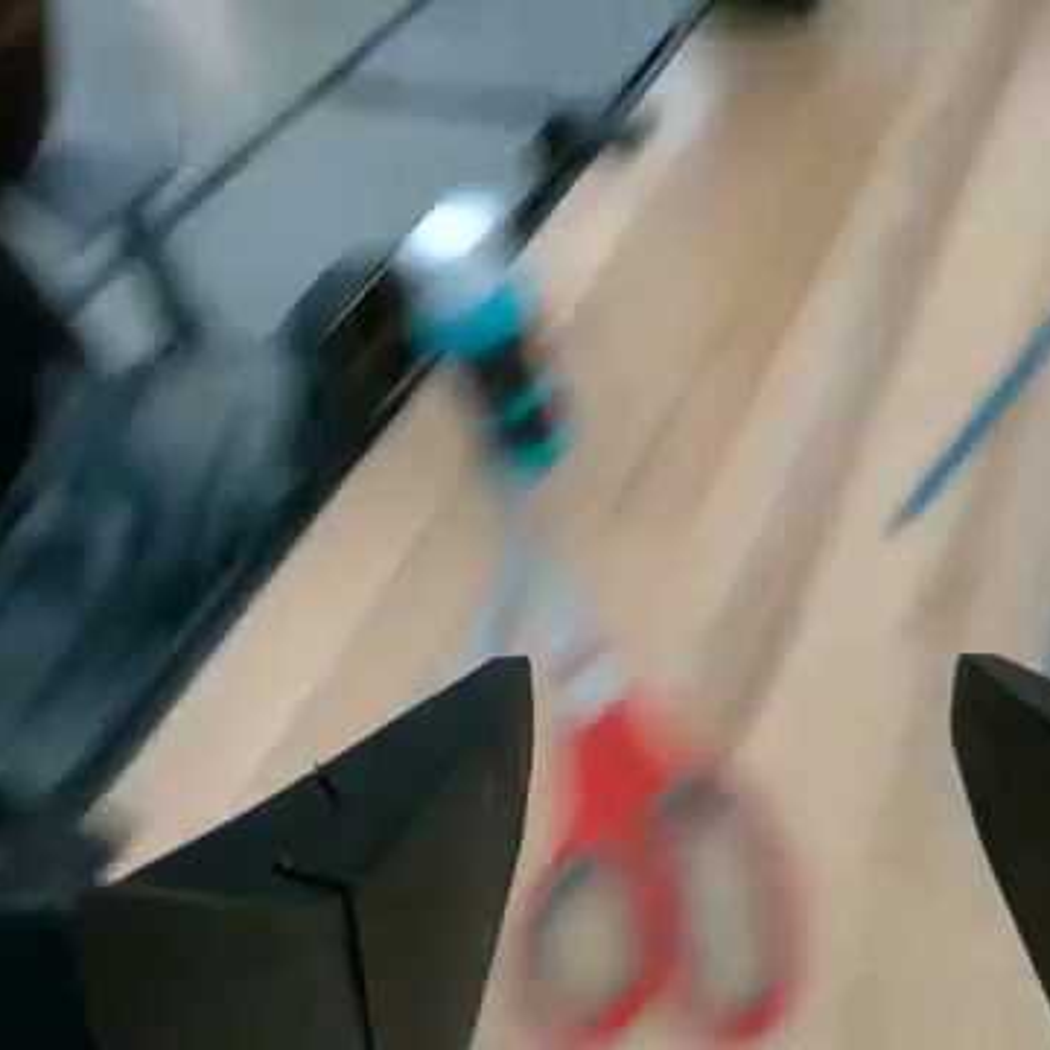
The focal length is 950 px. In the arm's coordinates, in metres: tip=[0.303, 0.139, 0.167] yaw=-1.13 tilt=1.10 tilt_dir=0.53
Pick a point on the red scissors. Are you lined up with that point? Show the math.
Red scissors: at (660, 905)
Spot straight below the gripper: (798, 1045)
Gap right in the image ≈ -0.033 m
Gap up in the image ≈ 0.035 m
Image right, in the arm's axes = (cos(yaw), sin(yaw)) = (cos(-1.13), sin(-1.13)) = (0.427, -0.904)
Image up, in the arm's axes = (-sin(yaw), cos(yaw)) = (0.904, 0.427)
Move = gap right × image right + gap up × image up = -0.033 × (0.427, -0.904) + 0.035 × (0.904, 0.427) = (0.018, 0.045) m
New position = tip + move = (0.303, 0.139) + (0.018, 0.045) = (0.321, 0.184) m
Length of the move = √(0.018² + 0.045²) = 0.048 m
Lined up (within 0.02 m)? 0.048 ≥ 0.02, so no
